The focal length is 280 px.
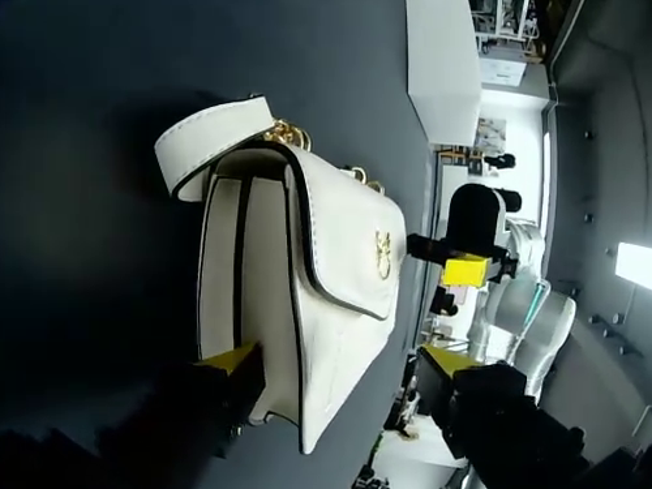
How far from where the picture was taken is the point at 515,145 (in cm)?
439.3

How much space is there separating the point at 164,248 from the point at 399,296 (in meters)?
0.58

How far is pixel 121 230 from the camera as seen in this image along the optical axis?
88 millimetres

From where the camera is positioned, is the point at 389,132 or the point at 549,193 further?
the point at 549,193

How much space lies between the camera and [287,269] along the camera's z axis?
0.10 meters

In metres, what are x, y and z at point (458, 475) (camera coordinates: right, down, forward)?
(2.731, 4.859, 3.764)

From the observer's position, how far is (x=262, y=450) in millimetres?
184

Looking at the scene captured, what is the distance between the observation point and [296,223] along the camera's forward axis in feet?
0.33

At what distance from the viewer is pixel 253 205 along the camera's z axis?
107mm

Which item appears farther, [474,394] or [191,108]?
[191,108]

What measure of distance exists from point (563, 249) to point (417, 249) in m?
5.20

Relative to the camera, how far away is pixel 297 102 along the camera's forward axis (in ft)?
0.59

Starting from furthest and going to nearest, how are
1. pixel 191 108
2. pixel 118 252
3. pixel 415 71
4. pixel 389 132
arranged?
pixel 415 71, pixel 389 132, pixel 191 108, pixel 118 252

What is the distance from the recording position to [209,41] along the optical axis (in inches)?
4.03

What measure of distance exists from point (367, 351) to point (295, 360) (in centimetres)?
10.4

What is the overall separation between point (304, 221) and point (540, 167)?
6.11 m

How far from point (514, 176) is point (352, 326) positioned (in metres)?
5.88

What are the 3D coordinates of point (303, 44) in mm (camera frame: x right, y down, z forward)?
(-19, -153, 171)

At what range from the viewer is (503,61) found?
3.07m

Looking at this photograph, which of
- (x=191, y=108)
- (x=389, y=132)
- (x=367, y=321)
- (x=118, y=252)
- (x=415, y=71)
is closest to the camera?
(x=118, y=252)

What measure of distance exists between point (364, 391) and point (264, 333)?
17.33 inches

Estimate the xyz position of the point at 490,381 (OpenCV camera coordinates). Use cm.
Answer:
(5.1, 4.2, 6.7)

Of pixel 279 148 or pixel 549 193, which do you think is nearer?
pixel 279 148
